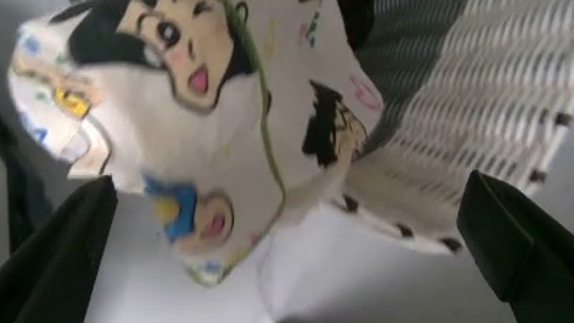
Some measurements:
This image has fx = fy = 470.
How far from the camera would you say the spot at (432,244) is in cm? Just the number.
26.5
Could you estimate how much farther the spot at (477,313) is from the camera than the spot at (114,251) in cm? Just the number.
22.2
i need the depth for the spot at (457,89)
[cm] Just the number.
36.7
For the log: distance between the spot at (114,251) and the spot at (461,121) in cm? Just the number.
48.5
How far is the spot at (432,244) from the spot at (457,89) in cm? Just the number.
15.1
